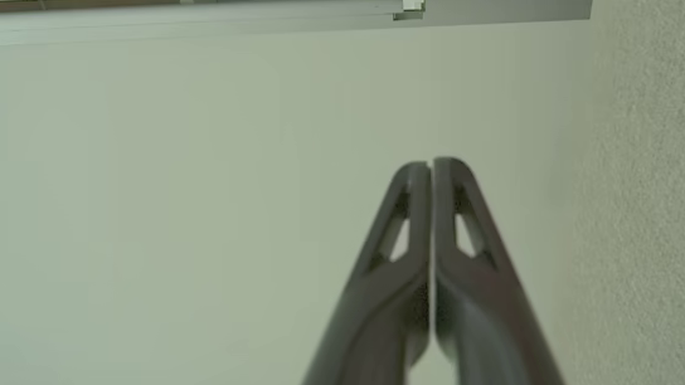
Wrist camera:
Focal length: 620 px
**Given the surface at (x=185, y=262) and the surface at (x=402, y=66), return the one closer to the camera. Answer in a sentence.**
Comparing the surface at (x=185, y=262) with the surface at (x=402, y=66), the nearer to the camera is the surface at (x=402, y=66).

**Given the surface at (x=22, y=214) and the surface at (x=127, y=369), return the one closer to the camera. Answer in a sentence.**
Comparing the surface at (x=22, y=214) with the surface at (x=127, y=369), the nearer to the camera is the surface at (x=22, y=214).

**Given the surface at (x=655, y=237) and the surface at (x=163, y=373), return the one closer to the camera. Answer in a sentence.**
Comparing the surface at (x=655, y=237) with the surface at (x=163, y=373), the nearer to the camera is the surface at (x=655, y=237).

